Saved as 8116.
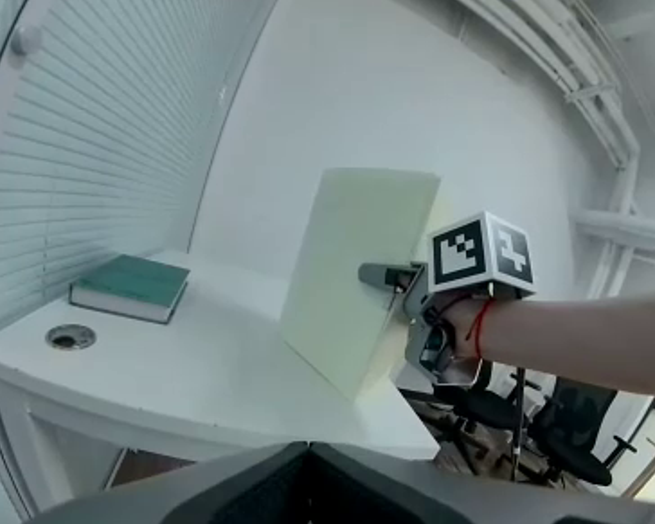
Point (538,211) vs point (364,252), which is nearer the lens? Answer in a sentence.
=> Comparing how far point (538,211) and point (364,252) are from the camera, the nearer is point (364,252).
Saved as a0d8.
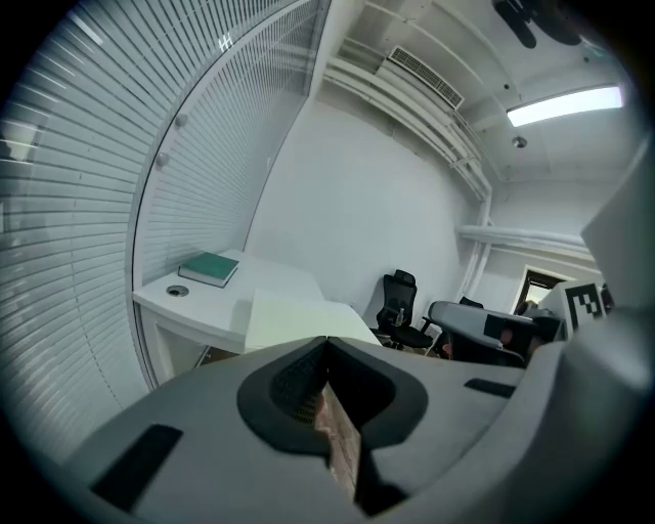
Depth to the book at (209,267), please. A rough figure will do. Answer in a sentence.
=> Looking through the camera, the book at (209,267) is about 49 centimetres away.
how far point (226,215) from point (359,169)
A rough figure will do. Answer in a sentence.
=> Point (359,169) lies at a distance from point (226,215) of about 148 centimetres.
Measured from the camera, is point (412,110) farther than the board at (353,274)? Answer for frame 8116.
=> Yes
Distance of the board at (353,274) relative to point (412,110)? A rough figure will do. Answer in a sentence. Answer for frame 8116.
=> Taking depth into account, point (412,110) and the board at (353,274) are 157 centimetres apart.
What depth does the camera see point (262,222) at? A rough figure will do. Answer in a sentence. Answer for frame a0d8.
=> Point (262,222) sits 142 centimetres from the camera.
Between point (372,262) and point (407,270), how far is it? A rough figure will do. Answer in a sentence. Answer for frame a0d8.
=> The segment joining point (407,270) and point (372,262) has a length of 59 centimetres.
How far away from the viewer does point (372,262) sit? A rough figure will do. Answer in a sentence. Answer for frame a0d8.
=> Along the camera's viewing axis, point (372,262) is 183 centimetres out.
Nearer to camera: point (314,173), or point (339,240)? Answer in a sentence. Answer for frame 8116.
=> Between point (314,173) and point (339,240), the one closer to the camera is point (339,240).
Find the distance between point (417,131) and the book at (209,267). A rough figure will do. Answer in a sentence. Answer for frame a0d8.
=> Point (417,131) and the book at (209,267) are 245 centimetres apart.
